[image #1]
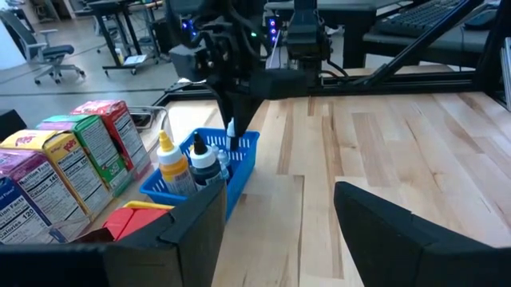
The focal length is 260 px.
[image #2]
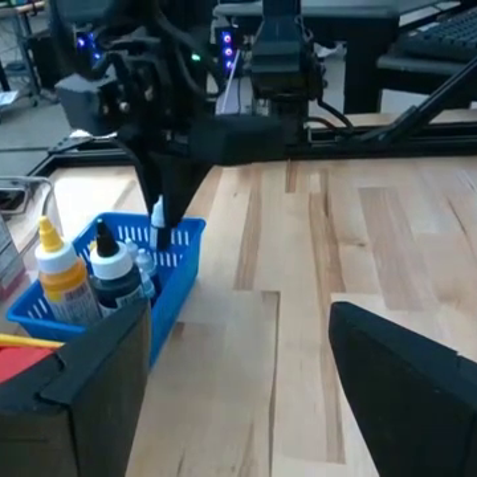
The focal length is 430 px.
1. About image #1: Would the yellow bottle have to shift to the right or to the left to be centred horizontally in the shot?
right
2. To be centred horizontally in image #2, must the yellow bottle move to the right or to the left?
right
